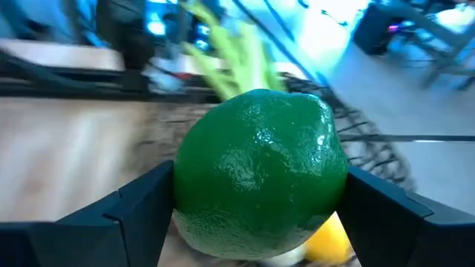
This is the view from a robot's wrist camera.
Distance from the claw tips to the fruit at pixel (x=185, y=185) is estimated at 36mm.
